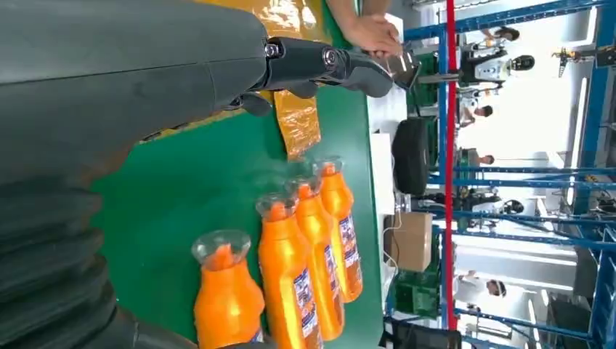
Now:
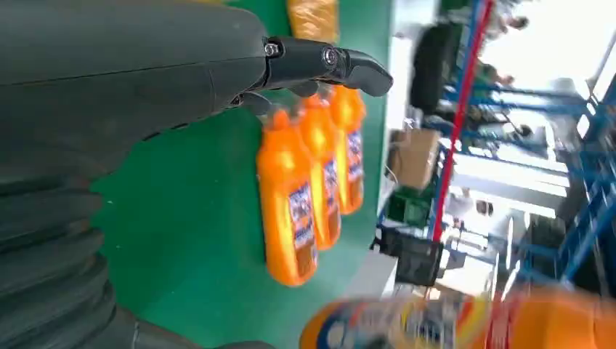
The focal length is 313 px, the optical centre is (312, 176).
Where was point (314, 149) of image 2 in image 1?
[311, 236]
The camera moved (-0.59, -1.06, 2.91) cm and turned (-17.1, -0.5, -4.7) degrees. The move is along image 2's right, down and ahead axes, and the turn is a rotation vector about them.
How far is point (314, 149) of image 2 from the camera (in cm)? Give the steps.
Match in image 1: (311, 236)
Lens distortion: small
Corrected for the turn = (311, 236) rotated by (17.1, 0.5, 4.7) degrees = (313, 142)
Disparity in y = 142 - 149 = -7 px, too small to triangulate
Estimated depth ≈ 44.6 cm
